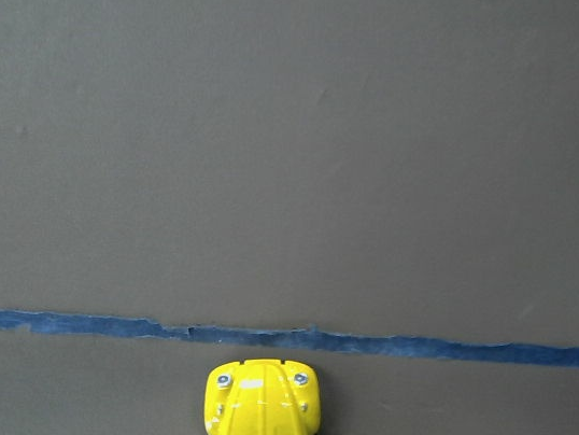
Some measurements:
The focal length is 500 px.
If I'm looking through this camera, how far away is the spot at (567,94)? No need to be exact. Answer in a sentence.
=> The spot at (567,94) lies at roughly 22 cm from the camera.
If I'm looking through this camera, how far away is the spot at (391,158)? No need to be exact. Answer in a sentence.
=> The spot at (391,158) lies at roughly 22 cm from the camera.
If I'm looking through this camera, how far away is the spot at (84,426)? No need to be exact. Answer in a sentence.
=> The spot at (84,426) lies at roughly 22 cm from the camera.
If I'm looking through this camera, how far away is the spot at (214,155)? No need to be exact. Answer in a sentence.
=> The spot at (214,155) lies at roughly 22 cm from the camera.
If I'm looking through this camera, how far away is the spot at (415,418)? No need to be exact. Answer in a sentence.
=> The spot at (415,418) lies at roughly 23 cm from the camera.
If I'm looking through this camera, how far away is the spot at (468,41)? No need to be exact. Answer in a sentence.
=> The spot at (468,41) lies at roughly 22 cm from the camera.
